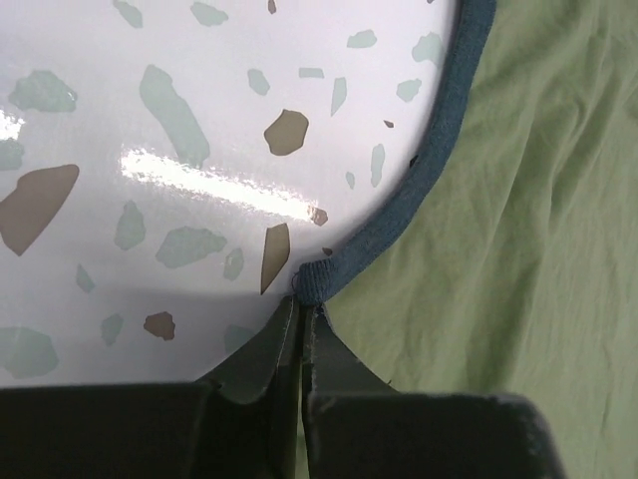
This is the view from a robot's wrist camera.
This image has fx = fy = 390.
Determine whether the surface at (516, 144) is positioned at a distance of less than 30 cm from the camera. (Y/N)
Y
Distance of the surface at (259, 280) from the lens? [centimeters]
14.3
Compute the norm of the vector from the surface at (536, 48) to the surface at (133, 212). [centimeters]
21.1
